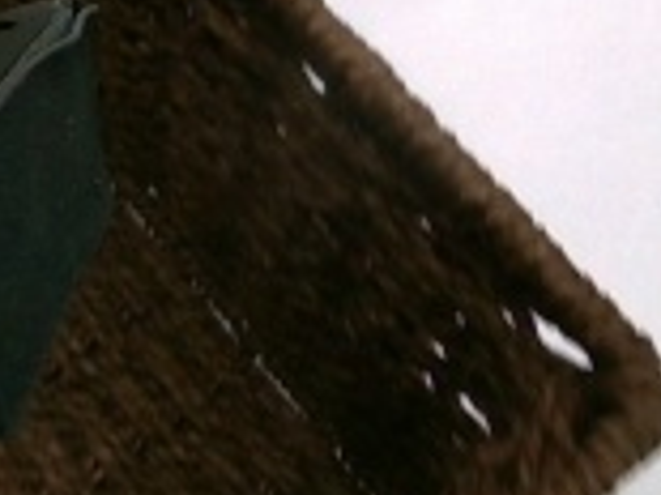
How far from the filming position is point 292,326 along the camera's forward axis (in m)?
0.199

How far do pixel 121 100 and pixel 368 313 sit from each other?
0.084m

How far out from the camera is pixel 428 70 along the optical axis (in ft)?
0.927

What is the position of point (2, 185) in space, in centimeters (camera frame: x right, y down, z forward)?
(-3.0, -0.6, 8.6)

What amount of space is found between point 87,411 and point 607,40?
0.200m

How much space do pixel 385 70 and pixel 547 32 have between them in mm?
188

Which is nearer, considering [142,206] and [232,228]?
[232,228]

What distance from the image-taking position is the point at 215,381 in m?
0.225

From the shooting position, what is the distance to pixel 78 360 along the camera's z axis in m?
0.221

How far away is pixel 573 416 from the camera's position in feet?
0.388

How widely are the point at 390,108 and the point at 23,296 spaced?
5.7 centimetres

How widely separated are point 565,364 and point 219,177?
87 mm

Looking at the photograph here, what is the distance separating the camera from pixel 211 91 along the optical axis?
16.7 cm

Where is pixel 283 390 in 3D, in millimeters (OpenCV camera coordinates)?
(-11, 34, 226)

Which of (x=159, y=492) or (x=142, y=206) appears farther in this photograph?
(x=142, y=206)

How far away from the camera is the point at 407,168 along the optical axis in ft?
0.423

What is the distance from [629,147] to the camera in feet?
0.931

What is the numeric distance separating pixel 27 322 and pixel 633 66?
25.2 centimetres

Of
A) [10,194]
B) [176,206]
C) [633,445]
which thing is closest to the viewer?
[10,194]

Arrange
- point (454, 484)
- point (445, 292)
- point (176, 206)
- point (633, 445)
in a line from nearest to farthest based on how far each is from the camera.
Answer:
point (633, 445) < point (445, 292) < point (454, 484) < point (176, 206)

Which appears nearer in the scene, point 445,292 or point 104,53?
point 445,292

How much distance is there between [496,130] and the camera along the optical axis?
27.8 cm

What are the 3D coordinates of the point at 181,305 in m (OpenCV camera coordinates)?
(-0.037, 0.014, 0.232)
